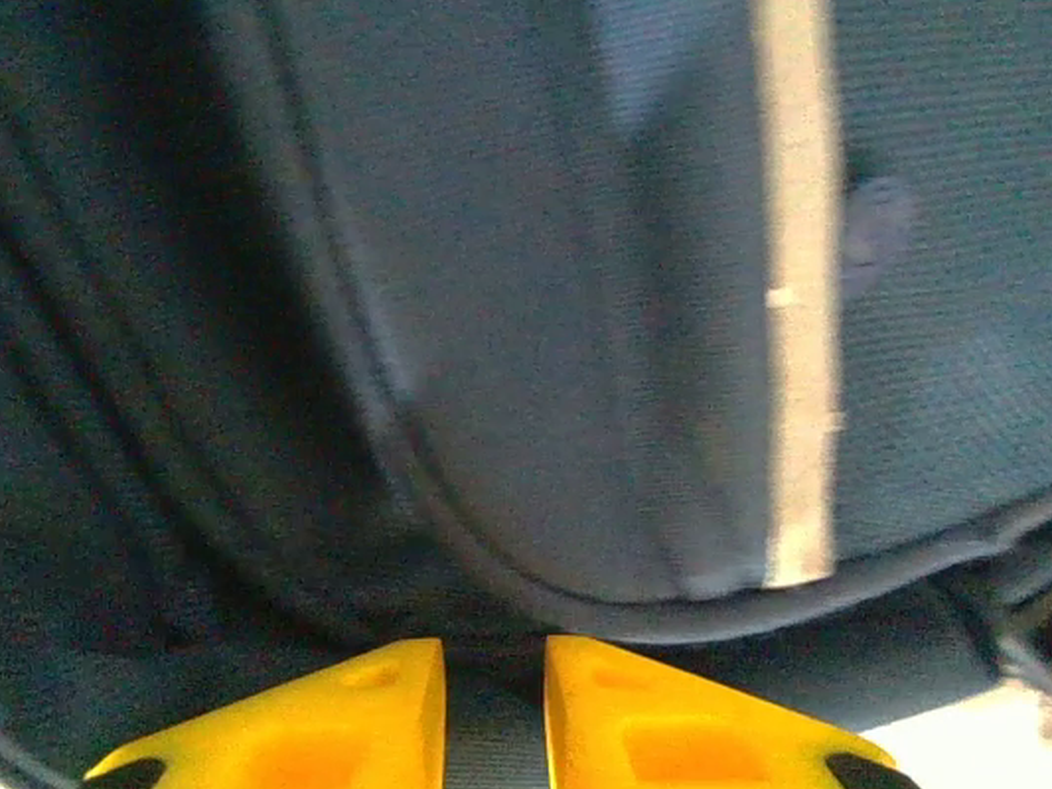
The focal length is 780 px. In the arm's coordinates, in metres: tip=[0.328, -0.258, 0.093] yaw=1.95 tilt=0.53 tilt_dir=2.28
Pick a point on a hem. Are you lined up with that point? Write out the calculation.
Hem: at (628, 610)
Going straight down, the gripper lands at: (472, 660)
Offset right in the picture ~ 0.020 m
Offset up in the picture ~ 0.004 m
Picture right, in the arm's axes = (cos(yaw), sin(yaw)) = (cos(1.95), sin(1.95)) = (-0.370, 0.929)
Picture up, in the arm's axes = (-sin(yaw), cos(yaw)) = (-0.929, -0.370)
Move = offset right * picture right + offset up * picture up = 0.020 * (-0.370, 0.929) + 0.004 * (-0.929, -0.370) = (-0.011, 0.017) m
New position = tip + move = (0.328, -0.258) + (-0.011, 0.017) = (0.317, -0.241) m
Length of the move = sqrt((-0.011)**2 + 0.017**2) = 0.02025 m
Lined up (within 0.02 m)? 0.02025 >= 0.02, so no
